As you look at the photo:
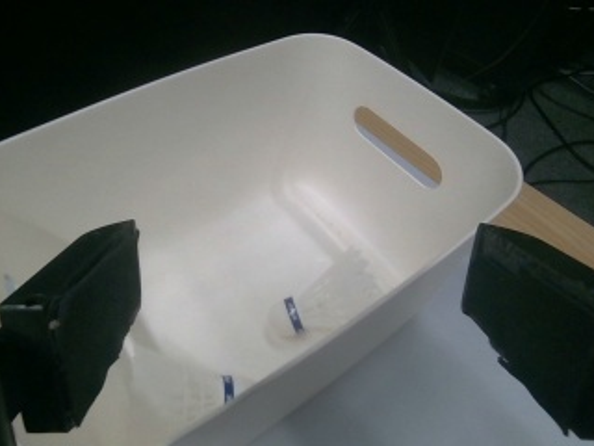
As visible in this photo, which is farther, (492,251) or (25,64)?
(25,64)

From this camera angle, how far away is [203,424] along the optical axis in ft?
0.433

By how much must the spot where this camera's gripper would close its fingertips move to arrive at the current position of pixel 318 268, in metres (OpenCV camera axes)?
(0.018, 0.031, 0.226)

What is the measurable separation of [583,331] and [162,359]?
26.9 centimetres

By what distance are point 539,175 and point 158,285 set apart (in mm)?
1348

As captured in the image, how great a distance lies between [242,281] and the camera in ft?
1.071

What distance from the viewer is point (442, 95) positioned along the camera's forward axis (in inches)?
59.70

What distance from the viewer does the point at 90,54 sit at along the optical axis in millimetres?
1038

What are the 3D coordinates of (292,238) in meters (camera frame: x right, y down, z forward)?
(-0.005, 0.014, 0.356)

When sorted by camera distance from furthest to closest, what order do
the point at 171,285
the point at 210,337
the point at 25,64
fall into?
the point at 25,64 → the point at 171,285 → the point at 210,337

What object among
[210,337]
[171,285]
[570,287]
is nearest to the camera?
[570,287]

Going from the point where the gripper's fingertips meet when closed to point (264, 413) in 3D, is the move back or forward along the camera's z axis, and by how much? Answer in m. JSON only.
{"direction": "forward", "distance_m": 0.087}

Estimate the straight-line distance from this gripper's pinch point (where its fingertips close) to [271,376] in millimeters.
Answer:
58

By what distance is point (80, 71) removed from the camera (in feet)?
3.454

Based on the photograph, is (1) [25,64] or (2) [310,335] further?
(1) [25,64]

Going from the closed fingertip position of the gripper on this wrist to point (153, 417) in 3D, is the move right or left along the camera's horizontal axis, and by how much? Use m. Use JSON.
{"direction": "left", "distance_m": 0.093}

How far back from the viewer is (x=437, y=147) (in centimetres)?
26.1

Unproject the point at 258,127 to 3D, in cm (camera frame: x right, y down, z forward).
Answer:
(-3.1, -7.7, 32.3)

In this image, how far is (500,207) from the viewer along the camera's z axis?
0.197 m

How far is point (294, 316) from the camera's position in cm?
30.9

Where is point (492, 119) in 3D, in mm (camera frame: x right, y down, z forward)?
(689, -365, 1488)

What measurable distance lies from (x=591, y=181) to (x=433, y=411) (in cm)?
134.6

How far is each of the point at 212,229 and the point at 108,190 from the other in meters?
0.104

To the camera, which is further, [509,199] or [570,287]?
[509,199]

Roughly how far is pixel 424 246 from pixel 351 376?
0.352 feet

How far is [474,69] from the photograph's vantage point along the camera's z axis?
4.593 ft

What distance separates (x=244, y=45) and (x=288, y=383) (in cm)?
132.6
